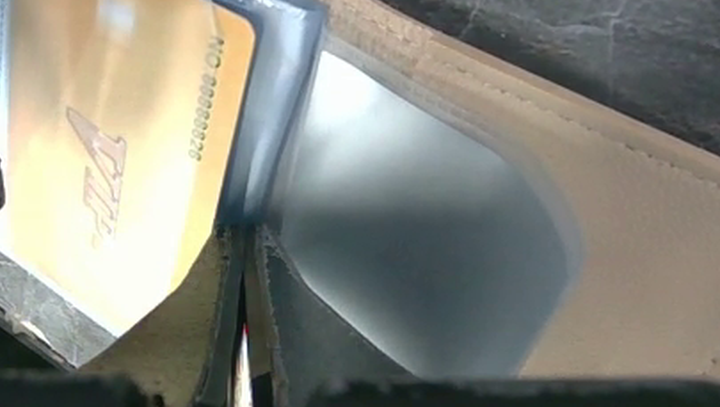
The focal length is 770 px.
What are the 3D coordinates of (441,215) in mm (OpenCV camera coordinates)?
(13, 2, 128)

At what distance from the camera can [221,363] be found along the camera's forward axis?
0.081 m

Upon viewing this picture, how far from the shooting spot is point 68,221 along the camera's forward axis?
0.534ft

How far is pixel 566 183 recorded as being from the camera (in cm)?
11.7

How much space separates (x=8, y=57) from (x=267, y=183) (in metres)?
0.063

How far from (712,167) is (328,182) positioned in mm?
58

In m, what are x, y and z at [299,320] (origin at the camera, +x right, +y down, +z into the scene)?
(-0.008, 0.014, 0.095)

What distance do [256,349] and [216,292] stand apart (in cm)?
2.0

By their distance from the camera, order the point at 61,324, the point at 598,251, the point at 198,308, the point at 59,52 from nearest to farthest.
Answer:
1. the point at 198,308
2. the point at 598,251
3. the point at 59,52
4. the point at 61,324

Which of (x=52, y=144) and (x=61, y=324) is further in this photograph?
(x=61, y=324)

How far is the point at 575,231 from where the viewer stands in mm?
120

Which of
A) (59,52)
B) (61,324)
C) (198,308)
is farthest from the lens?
(61,324)

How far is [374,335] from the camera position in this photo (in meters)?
0.144

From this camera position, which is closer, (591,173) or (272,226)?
(591,173)

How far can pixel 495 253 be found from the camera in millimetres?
127

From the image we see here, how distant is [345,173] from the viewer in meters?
0.132

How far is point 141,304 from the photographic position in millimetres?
164

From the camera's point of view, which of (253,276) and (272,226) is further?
(272,226)

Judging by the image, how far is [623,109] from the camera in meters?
0.111

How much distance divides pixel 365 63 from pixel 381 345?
53mm

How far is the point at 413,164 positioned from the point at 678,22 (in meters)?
0.043

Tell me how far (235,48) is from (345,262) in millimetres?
43

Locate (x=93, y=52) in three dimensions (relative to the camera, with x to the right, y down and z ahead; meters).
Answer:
(-0.050, -0.028, 0.138)
